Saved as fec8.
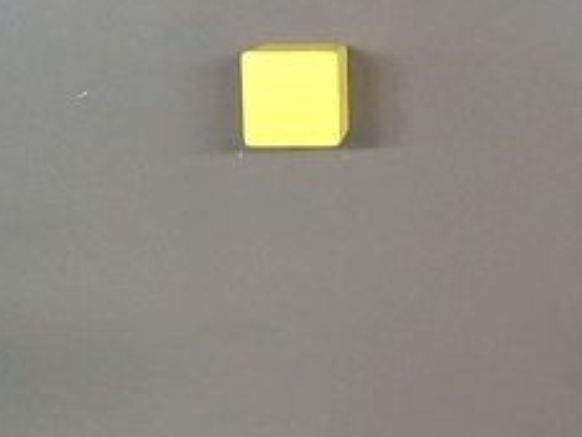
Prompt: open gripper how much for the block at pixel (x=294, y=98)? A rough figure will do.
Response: 0.06 metres

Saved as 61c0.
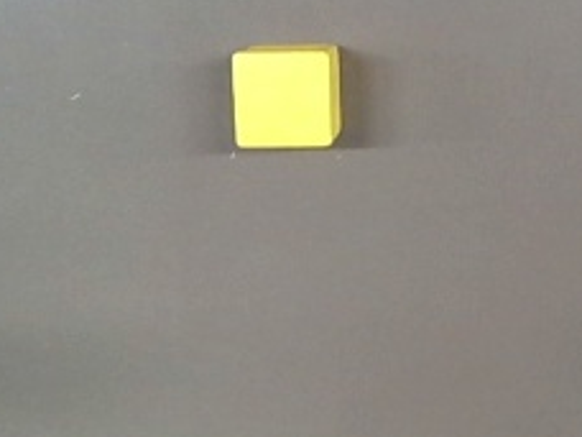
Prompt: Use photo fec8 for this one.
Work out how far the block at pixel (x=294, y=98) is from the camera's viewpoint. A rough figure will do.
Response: 0.50 metres

